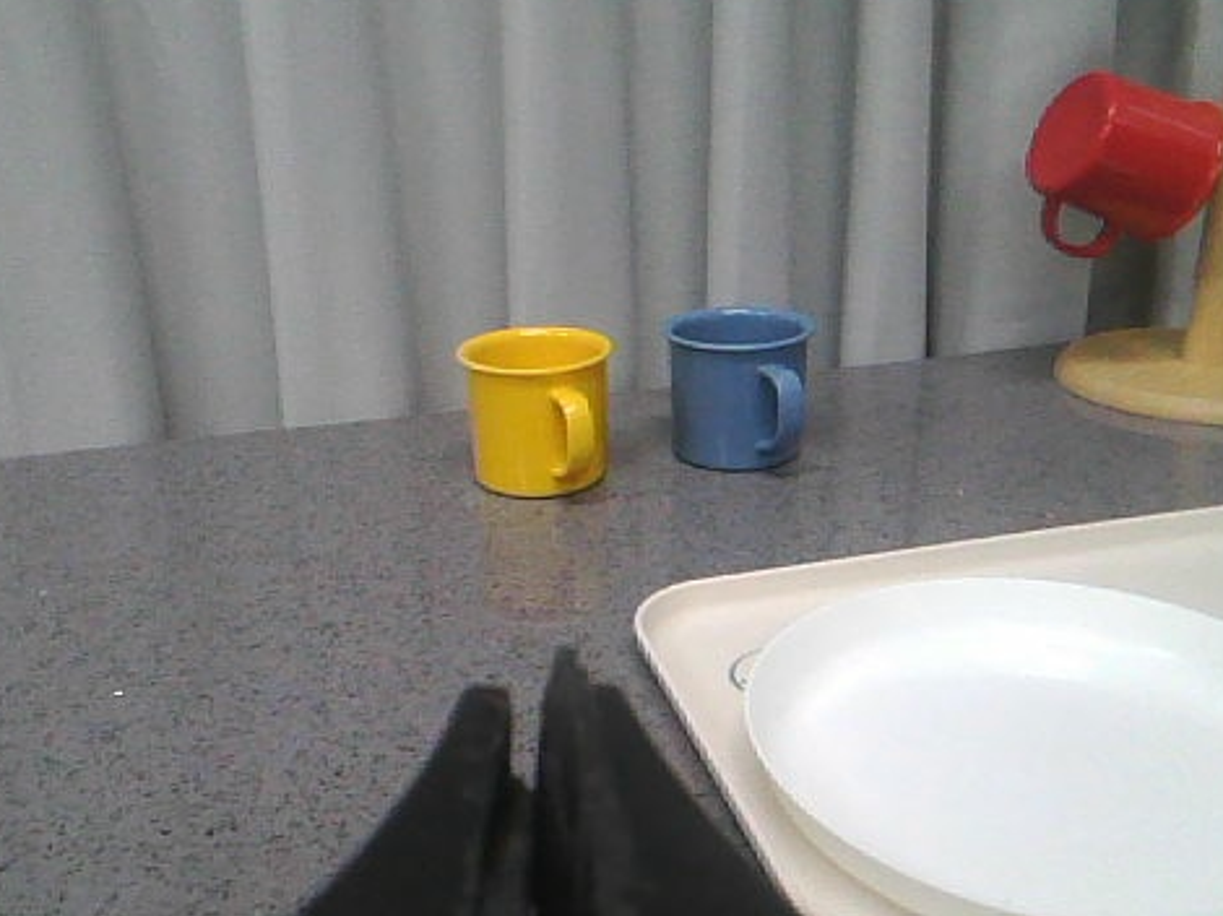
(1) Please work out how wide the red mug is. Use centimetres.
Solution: 10 cm.
